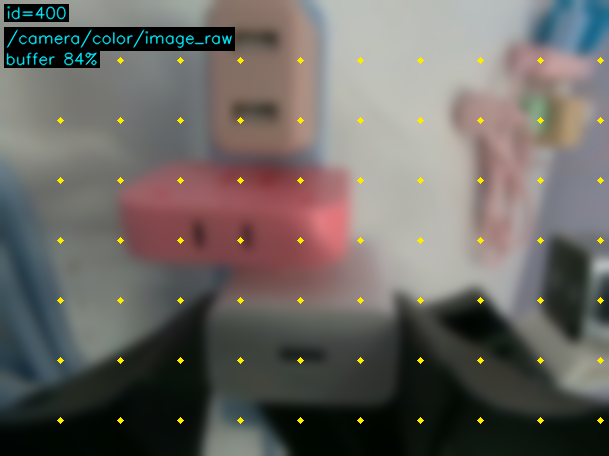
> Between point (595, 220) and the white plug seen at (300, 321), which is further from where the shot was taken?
Probably point (595, 220).
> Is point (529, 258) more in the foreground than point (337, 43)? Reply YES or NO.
NO.
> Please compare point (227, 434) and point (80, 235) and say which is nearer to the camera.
The closer one is point (80, 235).
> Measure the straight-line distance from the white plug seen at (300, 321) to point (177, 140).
About 12.0 cm, straight-line.
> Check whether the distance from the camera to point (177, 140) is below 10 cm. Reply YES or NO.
NO.
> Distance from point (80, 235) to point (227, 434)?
Estimated: 14.6 cm.
